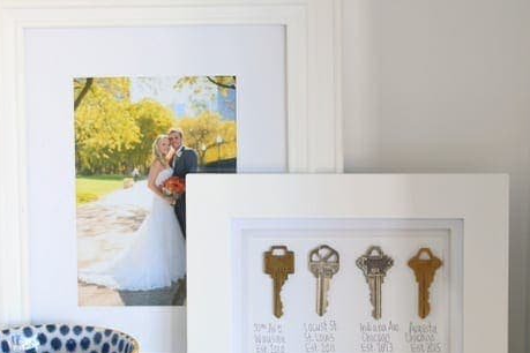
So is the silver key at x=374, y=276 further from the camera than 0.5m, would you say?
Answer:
Yes.
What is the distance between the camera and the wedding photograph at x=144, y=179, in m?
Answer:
1.23
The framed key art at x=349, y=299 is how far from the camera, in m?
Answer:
1.22
